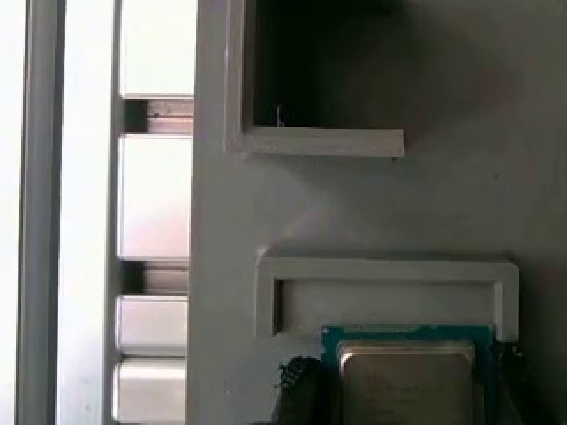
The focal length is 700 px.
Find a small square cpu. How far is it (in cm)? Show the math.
Pixel: (414, 385)
Opposite edges: (336, 410), (490, 410)
Span in pixels = 490 − 336 = 154 px
Actual span ≈ 3.3 cm
Depth = focal length × actual span ÷ span in pixels = 700 × 3.3 ÷ 154 = 15.0 cm
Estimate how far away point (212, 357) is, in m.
0.17
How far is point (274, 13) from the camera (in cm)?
14.8
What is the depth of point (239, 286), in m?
0.17
